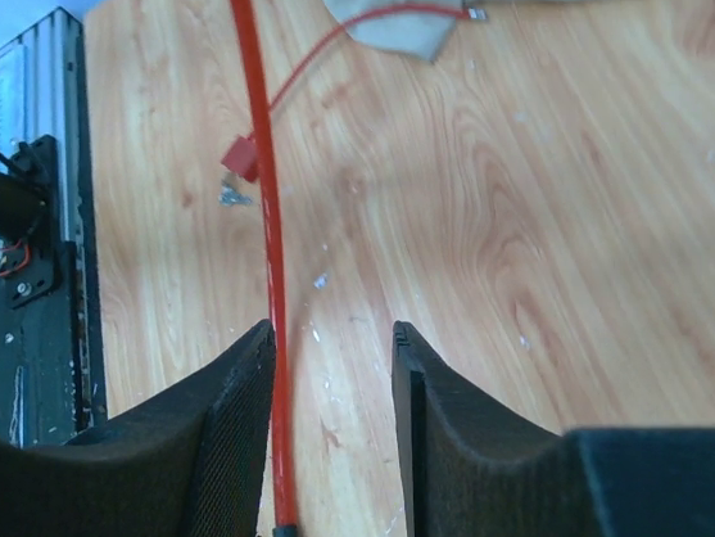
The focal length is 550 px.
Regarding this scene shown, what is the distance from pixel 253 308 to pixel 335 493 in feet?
0.52

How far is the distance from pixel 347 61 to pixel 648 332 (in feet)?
1.08

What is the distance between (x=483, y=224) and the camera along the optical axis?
390 mm

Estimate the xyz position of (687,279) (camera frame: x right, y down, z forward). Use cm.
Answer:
(19.7, 0.6, 32.7)

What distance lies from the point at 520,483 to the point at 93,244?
0.59 meters

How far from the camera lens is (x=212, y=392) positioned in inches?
3.73

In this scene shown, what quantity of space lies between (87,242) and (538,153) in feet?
1.47

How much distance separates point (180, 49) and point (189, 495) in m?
0.61

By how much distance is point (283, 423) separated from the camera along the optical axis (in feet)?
1.33

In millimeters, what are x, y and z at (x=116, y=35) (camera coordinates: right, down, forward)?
(-289, -279, 654)

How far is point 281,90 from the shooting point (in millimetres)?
502

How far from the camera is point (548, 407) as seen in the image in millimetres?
338

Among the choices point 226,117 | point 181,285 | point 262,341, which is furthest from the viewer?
point 226,117

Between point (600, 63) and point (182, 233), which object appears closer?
point (600, 63)

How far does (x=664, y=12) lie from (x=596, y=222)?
0.531 ft

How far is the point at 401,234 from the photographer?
0.41 m

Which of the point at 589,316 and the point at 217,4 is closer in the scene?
the point at 589,316

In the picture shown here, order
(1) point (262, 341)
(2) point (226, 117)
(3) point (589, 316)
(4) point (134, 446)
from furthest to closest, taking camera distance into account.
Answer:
(2) point (226, 117) > (3) point (589, 316) > (1) point (262, 341) > (4) point (134, 446)

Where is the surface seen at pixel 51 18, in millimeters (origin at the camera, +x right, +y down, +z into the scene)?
(-406, -332, 724)

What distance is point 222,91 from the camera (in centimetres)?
54.5

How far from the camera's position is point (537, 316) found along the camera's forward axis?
35.7 centimetres

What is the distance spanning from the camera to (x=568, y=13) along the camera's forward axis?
412 millimetres

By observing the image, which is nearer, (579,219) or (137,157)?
(579,219)
